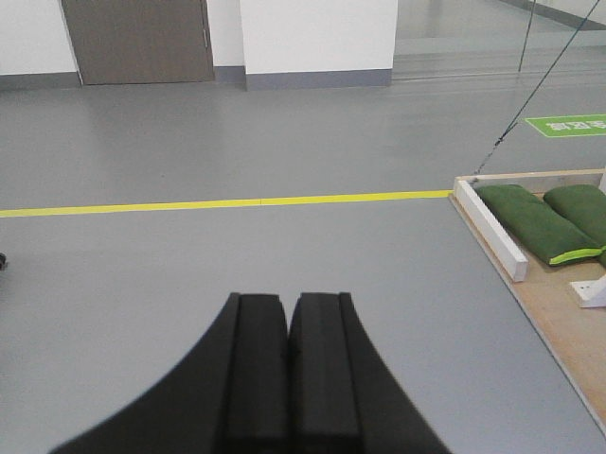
[INFO] grey floor pixel: x=189, y=255
[INFO] camera range to pixel x=282, y=331: 0.4 feet
[INFO] camera-to-grey door distance: 10.3 feet
